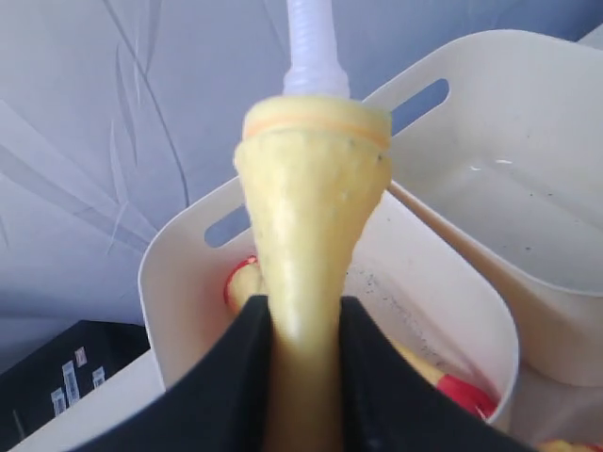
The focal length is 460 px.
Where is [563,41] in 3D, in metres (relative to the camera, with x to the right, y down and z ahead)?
(0.205, -0.127, 0.365)

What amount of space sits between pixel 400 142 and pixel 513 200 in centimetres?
12.3

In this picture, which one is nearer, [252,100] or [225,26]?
[225,26]

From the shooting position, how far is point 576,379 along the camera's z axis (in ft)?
1.034

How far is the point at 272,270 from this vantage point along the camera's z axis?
104mm

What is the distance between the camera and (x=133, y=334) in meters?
0.766

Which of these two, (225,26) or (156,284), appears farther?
(225,26)

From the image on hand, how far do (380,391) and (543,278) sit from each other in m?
0.367

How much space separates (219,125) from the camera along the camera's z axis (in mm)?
537

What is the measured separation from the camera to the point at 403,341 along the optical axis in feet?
1.280

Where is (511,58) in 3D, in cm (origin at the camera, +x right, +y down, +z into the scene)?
(18.3, -12.7, 40.7)

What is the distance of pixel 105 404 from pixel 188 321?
0.186 meters

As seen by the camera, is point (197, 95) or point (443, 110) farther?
point (197, 95)

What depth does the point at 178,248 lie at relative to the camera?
0.372 m

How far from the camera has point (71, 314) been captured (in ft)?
2.219

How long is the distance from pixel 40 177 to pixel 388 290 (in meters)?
0.371

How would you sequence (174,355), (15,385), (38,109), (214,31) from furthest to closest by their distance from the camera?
(15,385)
(214,31)
(38,109)
(174,355)

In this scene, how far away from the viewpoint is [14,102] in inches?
16.98

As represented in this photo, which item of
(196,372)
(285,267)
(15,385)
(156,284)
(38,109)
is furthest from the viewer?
(15,385)

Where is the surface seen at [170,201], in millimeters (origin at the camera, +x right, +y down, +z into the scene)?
(-159, -5, 566)

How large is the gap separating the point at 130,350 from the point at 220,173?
36.9 cm

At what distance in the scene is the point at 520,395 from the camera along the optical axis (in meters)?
0.335
